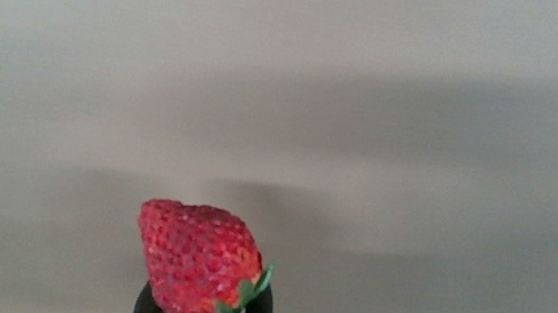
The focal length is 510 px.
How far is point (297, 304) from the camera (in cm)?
20.5
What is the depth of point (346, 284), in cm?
20.3
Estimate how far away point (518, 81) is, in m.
0.185
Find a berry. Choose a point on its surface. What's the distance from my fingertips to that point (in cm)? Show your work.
Where the fingertips would meet: at (210, 308), depth ≈ 16.4 cm
Berry: at (199, 258), depth ≈ 13.6 cm
Forward = object depth − fingertip depth = 13.6 − 16.4 = -2.8 cm
Right of the fingertips ≈ -0.1 cm
Down from the fingertips ≈ -2.4 cm
Straight-line distance = √(forward² + right² + down²) = √((-2.8)² + (-0.1)² + (-2.4)²) = 3.7 cm
